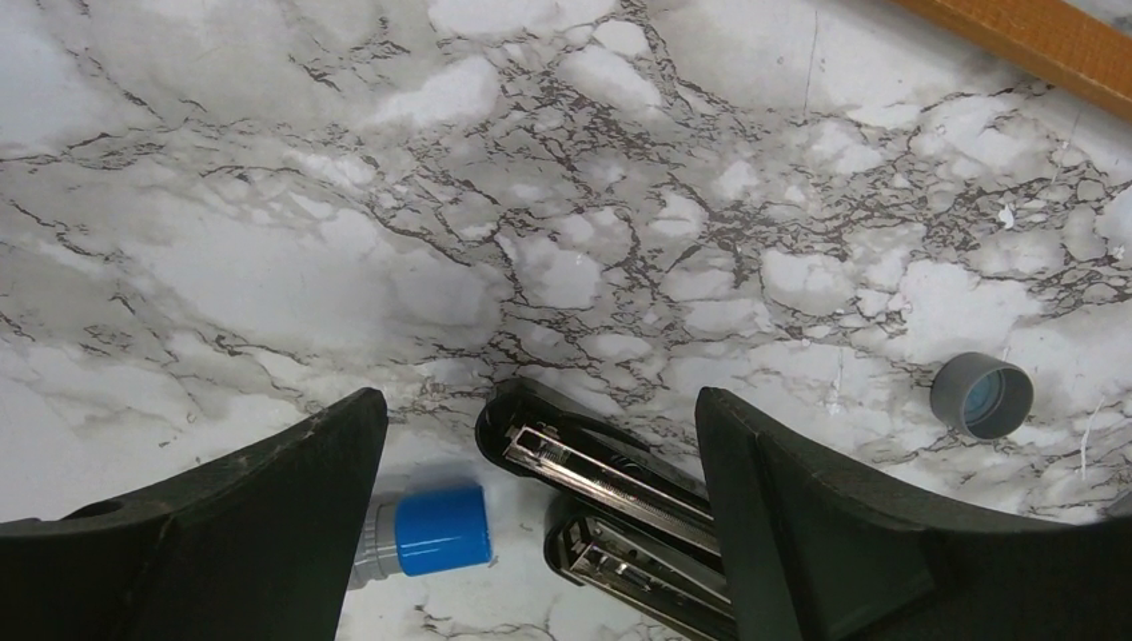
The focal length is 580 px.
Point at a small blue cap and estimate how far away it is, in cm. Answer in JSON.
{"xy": [442, 517], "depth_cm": 20.1}
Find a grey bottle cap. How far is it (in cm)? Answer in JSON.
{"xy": [980, 387], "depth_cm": 23.7}
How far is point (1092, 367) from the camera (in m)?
0.24
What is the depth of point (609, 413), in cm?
22.1
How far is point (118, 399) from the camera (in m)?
0.20
